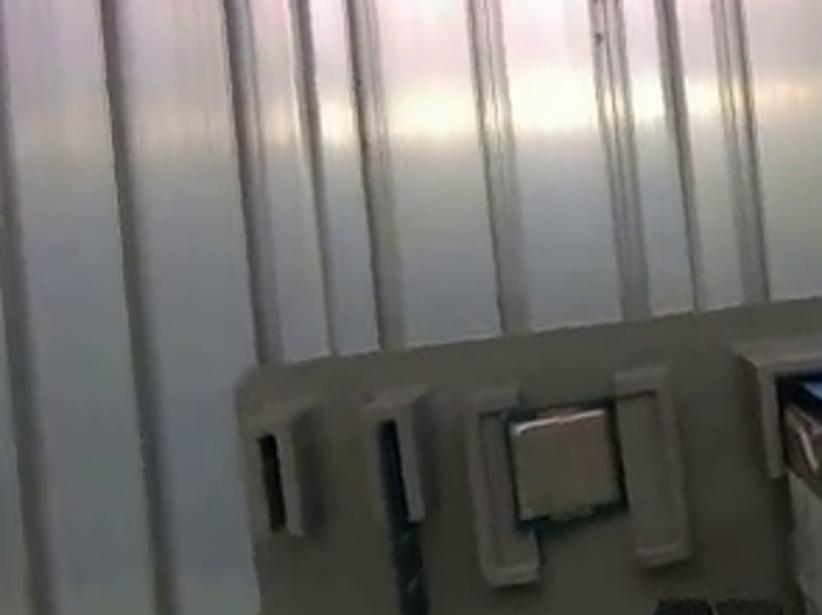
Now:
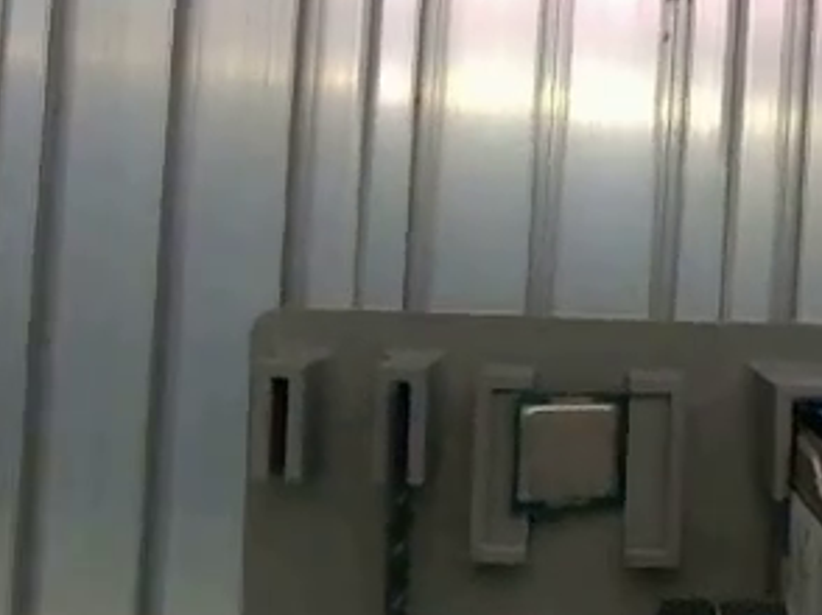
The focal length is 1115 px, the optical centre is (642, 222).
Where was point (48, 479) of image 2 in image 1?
[57, 571]
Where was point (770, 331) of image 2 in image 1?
[745, 312]
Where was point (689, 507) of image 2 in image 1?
[692, 498]
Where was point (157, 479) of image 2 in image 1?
[165, 553]
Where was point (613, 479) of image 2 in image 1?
[613, 483]
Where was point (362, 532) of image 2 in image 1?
[374, 574]
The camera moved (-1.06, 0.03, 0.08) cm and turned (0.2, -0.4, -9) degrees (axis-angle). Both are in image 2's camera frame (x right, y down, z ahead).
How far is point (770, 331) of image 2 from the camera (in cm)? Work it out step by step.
Same point in image 1: (745, 312)
Lens distortion: small
With the camera's turn undone = (745, 312) rotated by (-0.2, 0.4, 9) degrees = (737, 332)
Parallax in x = 737 - 770 = -33 px
Pixels from centre = 737 - 642 = 95 px
Depth = (focal length × move right - pixels from centre × move ahead) / parallax = (1115 × (-1.06) - 95 × 0.08) / (-33) = (-1181.9 - 7.6) / (-33) = -1189.5 / (-33) = 36.0 cm
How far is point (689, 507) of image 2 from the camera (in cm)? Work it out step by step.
Same point in image 1: (692, 498)
Lens distortion: small
With the camera's turn undone = (692, 498) rotated by (-0.2, 0.4, 9) degrees = (656, 507)
Parallax in x = 656 - 689 = -33 px
Pixels from centre = 656 - 642 = 14 px
Depth = (focal length × move right - pixels from centre × move ahead) / parallax = (1115 × (-1.06) - 14 × 0.08) / (-33) = (-1181.9 - 1.12) / (-33) = -1183.02 / (-33) = 35.8 cm
